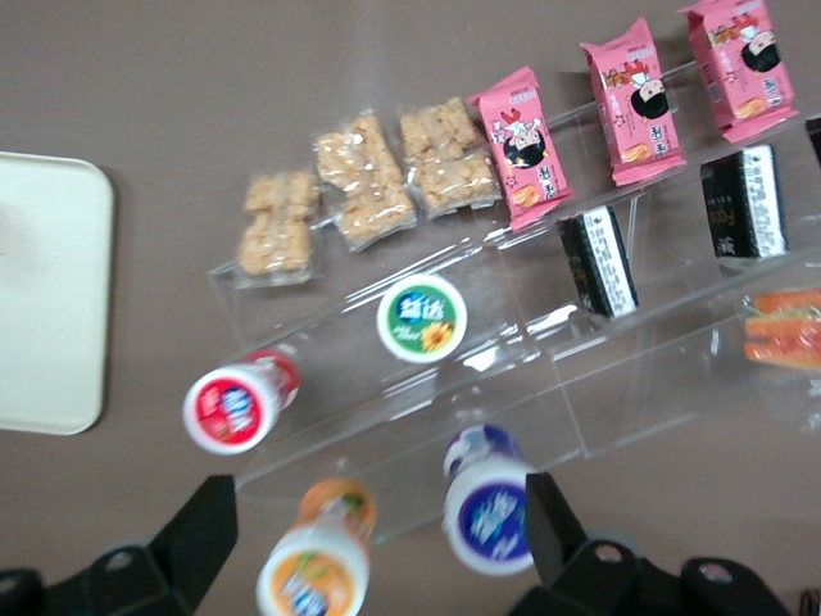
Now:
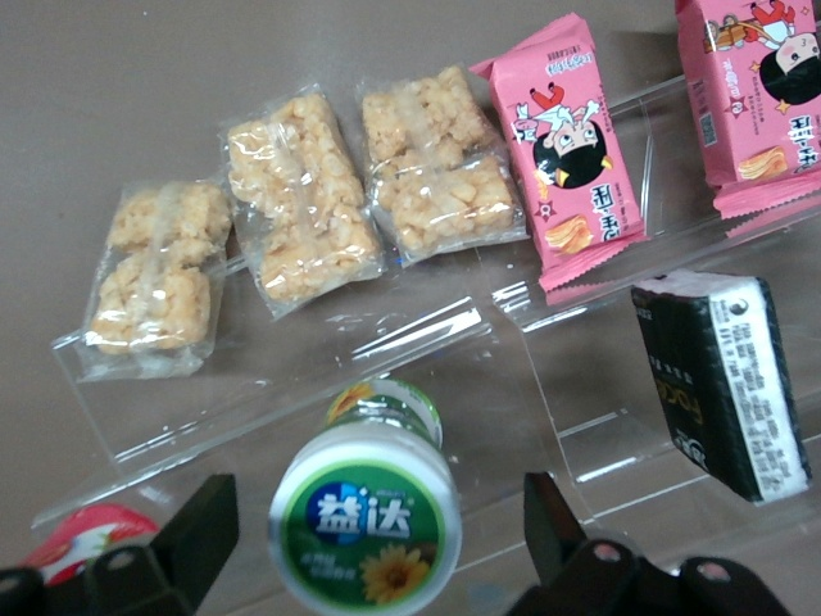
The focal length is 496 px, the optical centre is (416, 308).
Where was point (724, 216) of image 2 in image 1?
[618, 184]
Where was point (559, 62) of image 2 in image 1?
[517, 96]
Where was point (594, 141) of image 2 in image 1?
[538, 141]
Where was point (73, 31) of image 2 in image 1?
[216, 78]
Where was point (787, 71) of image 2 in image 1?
[646, 100]
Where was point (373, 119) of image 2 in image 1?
[408, 130]
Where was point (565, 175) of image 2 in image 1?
[522, 161]
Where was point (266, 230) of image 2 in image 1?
[343, 198]
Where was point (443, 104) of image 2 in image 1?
[450, 120]
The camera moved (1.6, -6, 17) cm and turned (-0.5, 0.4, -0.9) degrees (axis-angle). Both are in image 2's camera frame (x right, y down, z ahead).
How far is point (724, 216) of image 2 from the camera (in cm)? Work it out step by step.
In image 1: (618, 184)
Lens distortion: small
With the camera's turn undone = (618, 184) rotated by (0.5, -0.4, 0.9) degrees = (616, 183)
Parallax in x = 616 - 724 = -108 px
Pixels from centre = 616 - 416 = 200 px
Depth = (focal length · move right - pixels from centre · move ahead) / parallax = (496 · 1.6 - 200 · 17) / (-108) = (793.6 - 3400) / (-108) = -2606.4 / (-108) = 24.1 cm
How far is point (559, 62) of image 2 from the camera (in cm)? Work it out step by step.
In image 1: (517, 96)
Lens distortion: small
With the camera's turn undone = (517, 96) rotated by (0.5, -0.4, 0.9) degrees = (517, 93)
Parallax in x = 517 - 559 = -42 px
Pixels from centre = 517 - 416 = 101 px
Depth = (focal length · move right - pixels from centre · move ahead) / parallax = (496 · 1.6 - 101 · 17) / (-42) = (793.6 - 1717) / (-42) = -923.4 / (-42) = 22.0 cm
